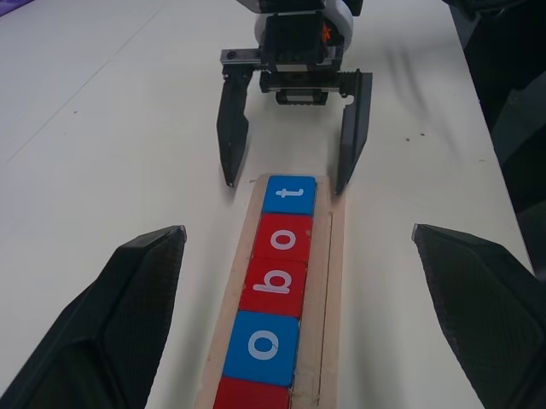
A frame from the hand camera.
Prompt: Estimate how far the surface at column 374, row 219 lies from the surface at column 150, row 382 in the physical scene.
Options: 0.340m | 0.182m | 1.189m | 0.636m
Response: 0.182m

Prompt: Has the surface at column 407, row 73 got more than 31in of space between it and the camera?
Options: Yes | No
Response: No

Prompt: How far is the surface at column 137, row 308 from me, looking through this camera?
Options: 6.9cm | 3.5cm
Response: 6.9cm

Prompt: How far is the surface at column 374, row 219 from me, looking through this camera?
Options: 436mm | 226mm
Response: 226mm

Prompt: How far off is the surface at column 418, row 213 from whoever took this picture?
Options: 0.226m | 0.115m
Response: 0.226m

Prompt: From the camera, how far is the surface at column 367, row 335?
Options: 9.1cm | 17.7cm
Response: 17.7cm

